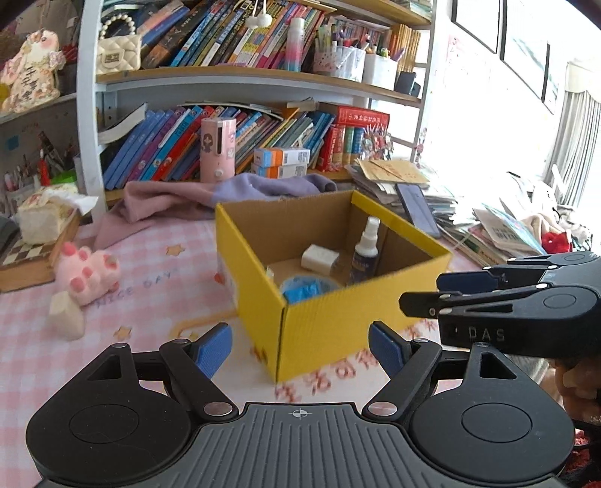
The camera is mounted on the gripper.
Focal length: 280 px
Distance of the yellow cardboard box at (x=319, y=330) from the lens?
Answer: 25.6 cm
The pink paw plush at (x=88, y=276): how much farther than the beige block at (x=68, y=315)?
Answer: 4.7 cm
camera to the spot at (x=178, y=205) distance pls
Answer: 55.3 cm
Compute the depth of the spot at (x=148, y=276) in camera coordinates.
Answer: 39.9 cm
How far apart, point to point, are the spot at (x=356, y=354) and the beige block at (x=68, y=315)?
Answer: 36.7 cm
distance camera the spot at (x=339, y=19)
Answer: 58.1 cm
Need the farther of the spot at (x=356, y=354) and the spot at (x=321, y=237) from the camera.
Answer: the spot at (x=321, y=237)
How far off is the spot at (x=329, y=92) from whoever took this picture?
Answer: 86.2 cm
